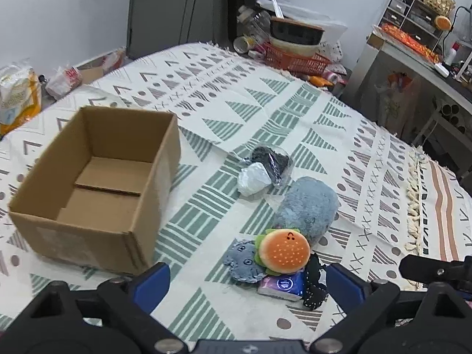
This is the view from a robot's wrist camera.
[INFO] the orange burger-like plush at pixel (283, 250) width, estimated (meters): 0.061
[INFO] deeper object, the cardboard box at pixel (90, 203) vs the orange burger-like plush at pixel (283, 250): cardboard box
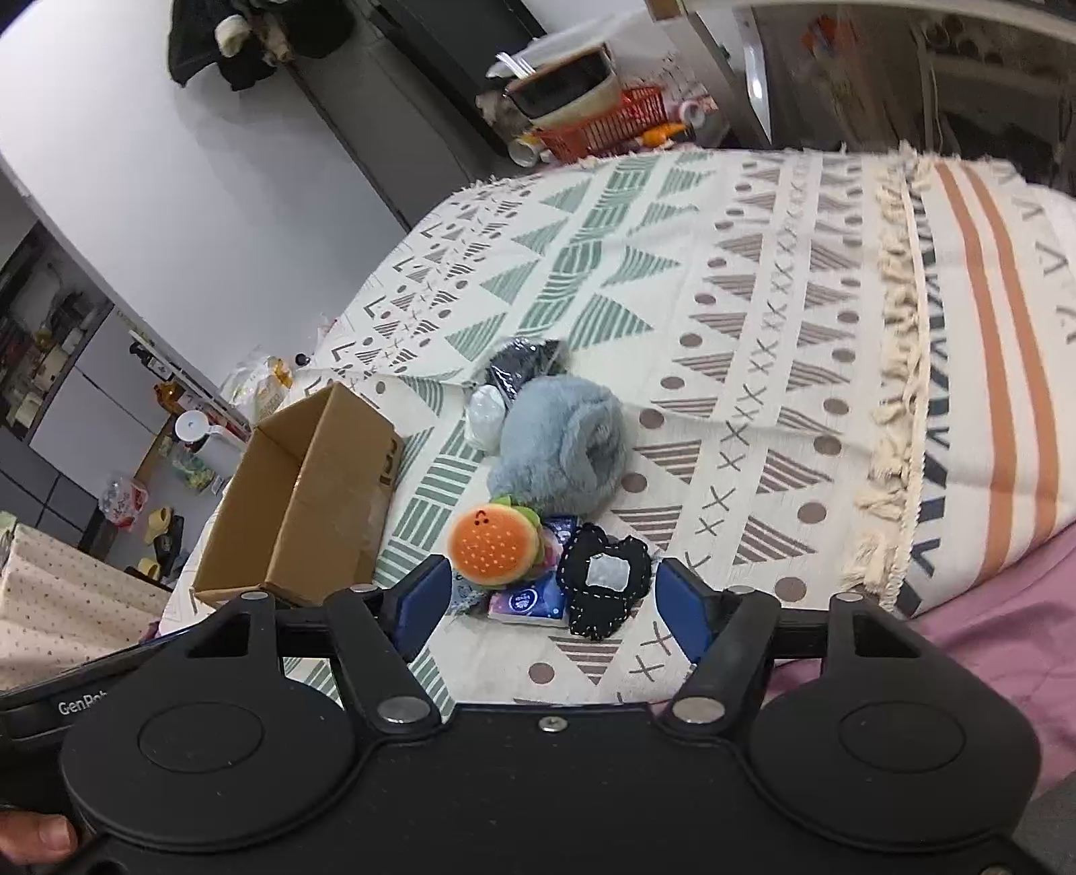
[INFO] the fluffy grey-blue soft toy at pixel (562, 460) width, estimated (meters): 0.083
